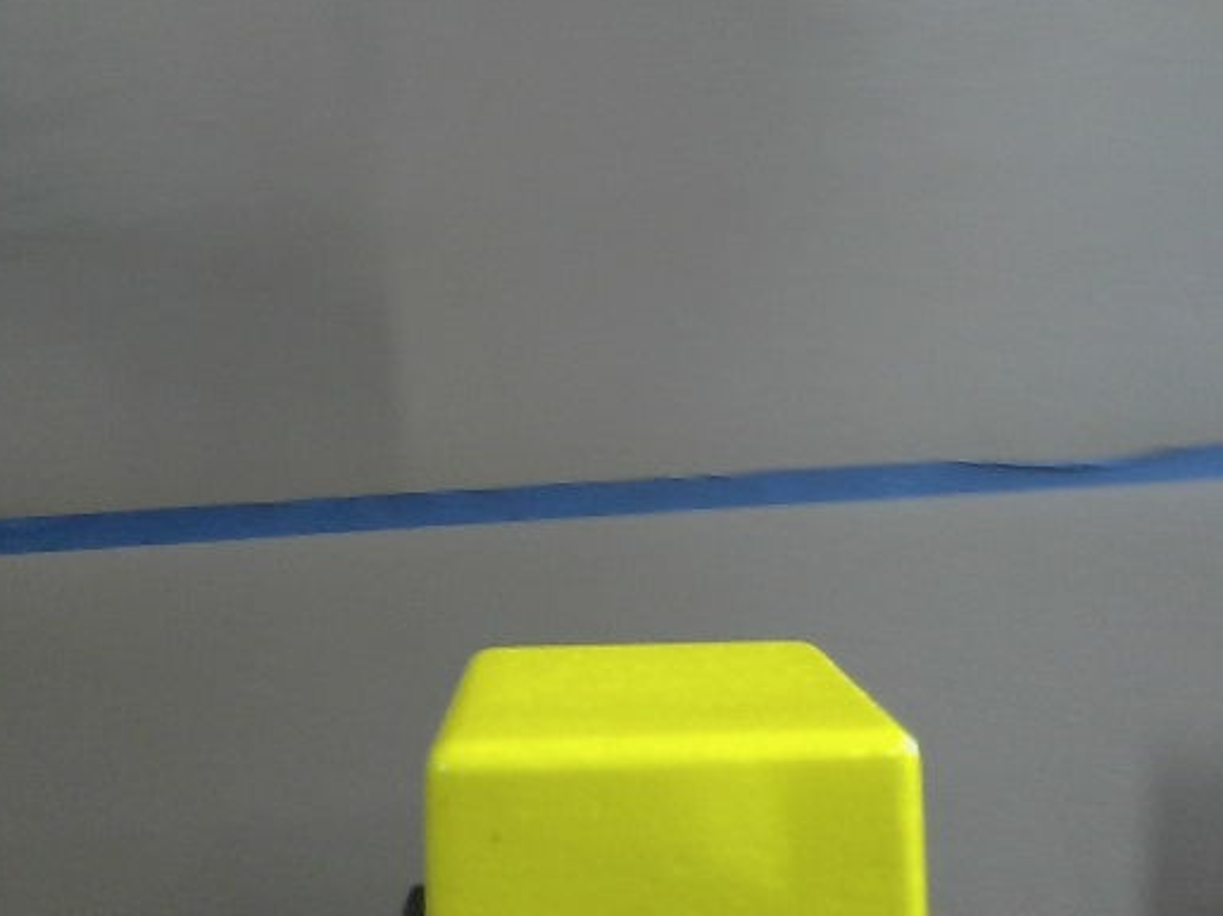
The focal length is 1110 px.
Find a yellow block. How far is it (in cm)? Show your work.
Location: (712, 791)
Edges: (429, 779), (919, 779)
Size in pixels = 919 − 429 = 490 px
Physical size ≈ 5.3 cm
Depth = focal length × physical size / size in pixels = 1110 × 5.3 / 490 = 12.0 cm
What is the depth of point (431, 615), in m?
0.294
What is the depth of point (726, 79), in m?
0.305
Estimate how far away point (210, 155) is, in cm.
29.8
